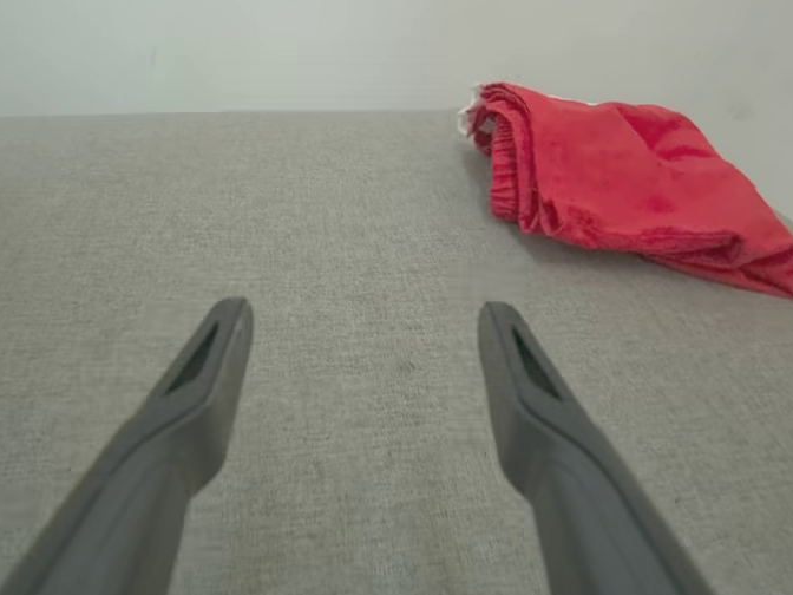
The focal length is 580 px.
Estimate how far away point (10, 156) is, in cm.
32.5
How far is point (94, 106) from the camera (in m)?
0.60
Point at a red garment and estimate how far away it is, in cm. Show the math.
Pixel: (616, 180)
Edge pixels: (474, 139), (777, 216)
Size in the image = sqrt((777 - 474)^2 + (216 - 139)^2) = 313 px
Actual size ≈ 16.3 cm
Distance from the camera = focal length * actual size / size in the image = 580 * 16.3 / 313 = 30.2 cm
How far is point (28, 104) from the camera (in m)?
0.59
